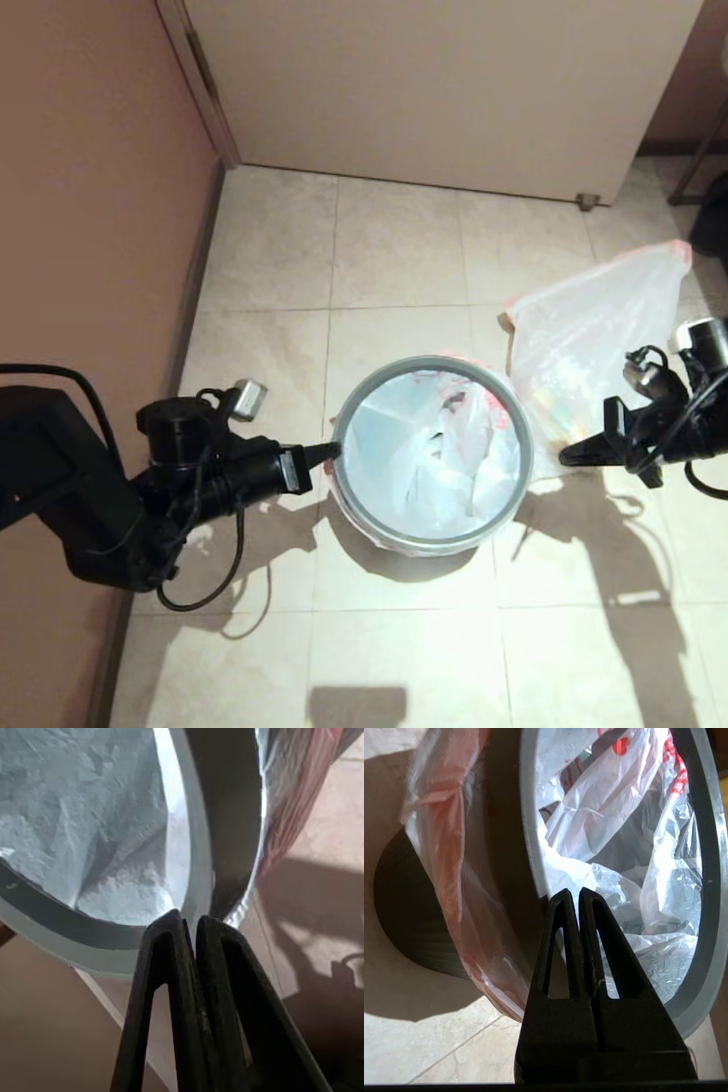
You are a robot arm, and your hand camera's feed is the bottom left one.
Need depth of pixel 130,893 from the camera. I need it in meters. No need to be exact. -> 0.25 m.
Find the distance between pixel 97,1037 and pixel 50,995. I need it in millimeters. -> 170 mm.
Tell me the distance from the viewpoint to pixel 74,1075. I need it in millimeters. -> 1337 mm.
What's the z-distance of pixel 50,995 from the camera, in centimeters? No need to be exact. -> 126 cm.
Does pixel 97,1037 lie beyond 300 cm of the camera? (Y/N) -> N.
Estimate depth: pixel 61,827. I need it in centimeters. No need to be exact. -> 27 cm.
